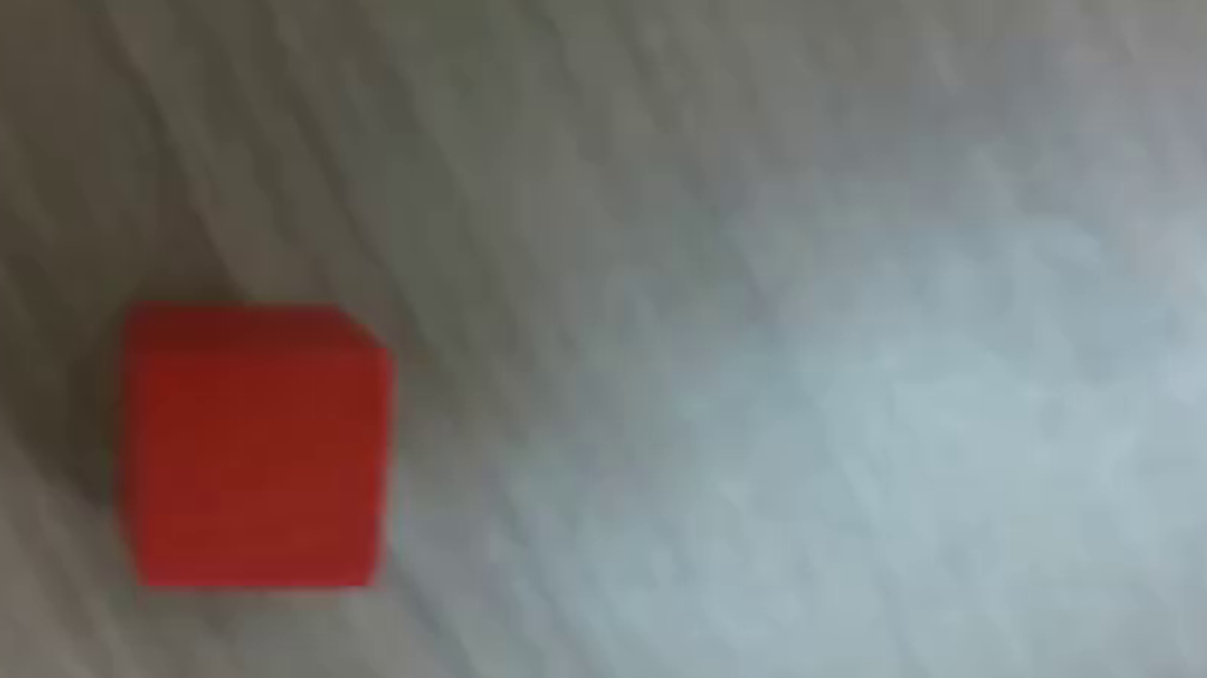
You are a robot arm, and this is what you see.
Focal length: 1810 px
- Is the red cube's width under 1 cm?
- no
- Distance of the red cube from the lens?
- The z-distance from the camera to the red cube is 18.2 cm.
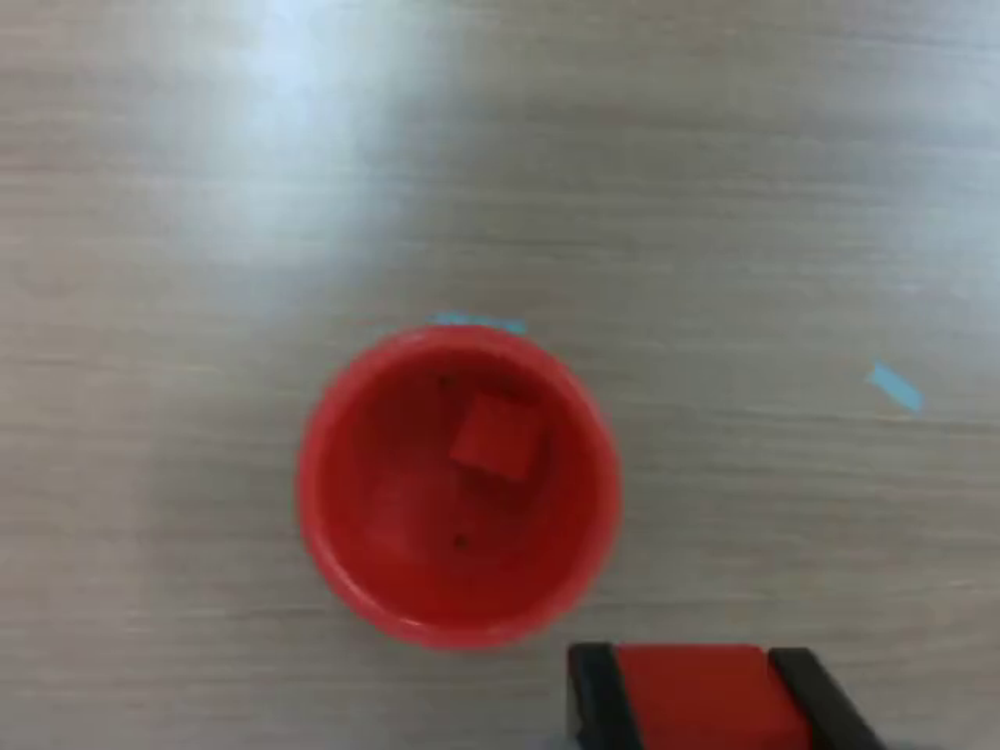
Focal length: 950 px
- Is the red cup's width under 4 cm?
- no
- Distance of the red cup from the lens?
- The z-distance from the camera to the red cup is 31.9 cm.
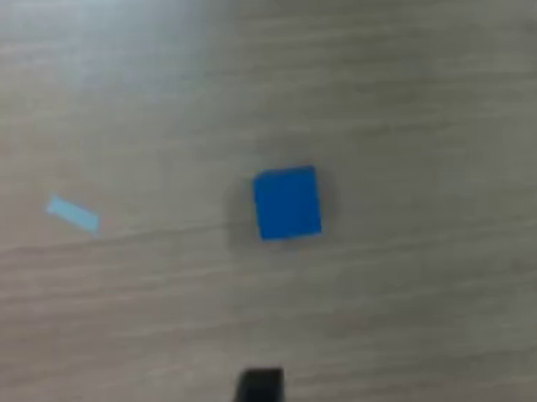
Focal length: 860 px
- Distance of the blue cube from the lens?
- The z-distance from the camera to the blue cube is 35.7 cm.
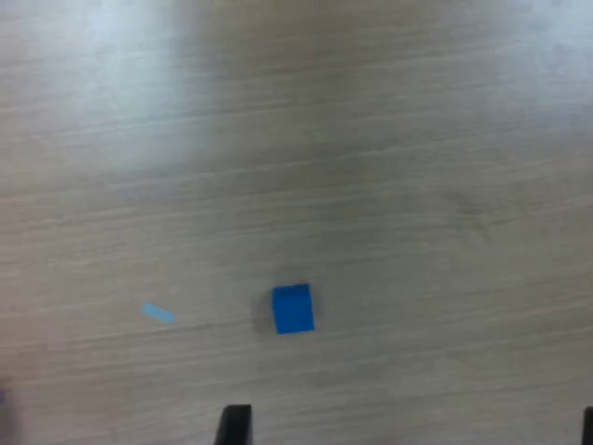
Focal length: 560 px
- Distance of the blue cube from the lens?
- The z-distance from the camera to the blue cube is 36.9 cm.
